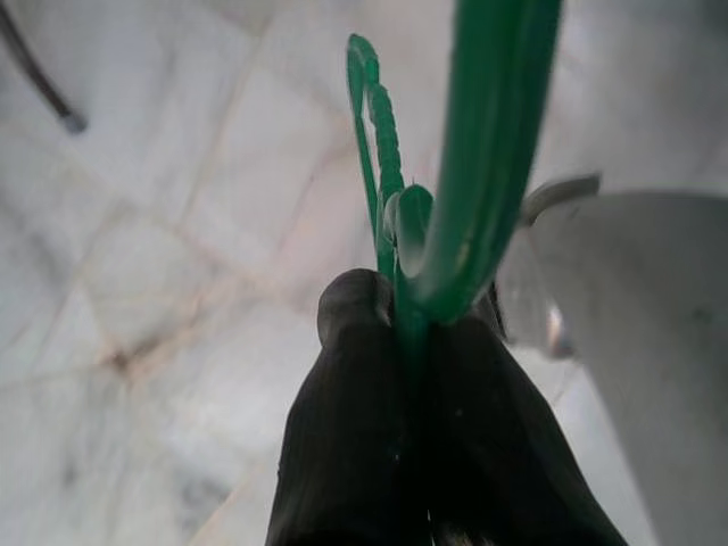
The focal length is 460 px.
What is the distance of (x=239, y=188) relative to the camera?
0.616 meters

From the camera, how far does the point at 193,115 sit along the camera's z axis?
2.013ft

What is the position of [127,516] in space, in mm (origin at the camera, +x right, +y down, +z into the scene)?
(-377, 377, 728)

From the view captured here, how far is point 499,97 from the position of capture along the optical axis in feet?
0.234

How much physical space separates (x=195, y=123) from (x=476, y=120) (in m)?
0.624

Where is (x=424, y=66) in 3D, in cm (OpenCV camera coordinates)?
(7.5, -26.5, 56.1)

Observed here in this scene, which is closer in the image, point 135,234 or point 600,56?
point 600,56

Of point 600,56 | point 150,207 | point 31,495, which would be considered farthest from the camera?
point 31,495

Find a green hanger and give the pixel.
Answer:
[394,204]

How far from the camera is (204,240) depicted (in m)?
0.633

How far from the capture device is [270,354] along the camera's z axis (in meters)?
0.642

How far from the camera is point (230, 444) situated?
2.206ft

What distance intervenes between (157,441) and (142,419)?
4.1 cm

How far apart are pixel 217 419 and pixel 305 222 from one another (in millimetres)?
317

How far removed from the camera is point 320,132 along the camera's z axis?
591mm

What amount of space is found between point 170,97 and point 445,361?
2.190 feet

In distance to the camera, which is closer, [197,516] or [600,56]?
[600,56]

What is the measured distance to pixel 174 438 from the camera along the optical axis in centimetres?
68.6
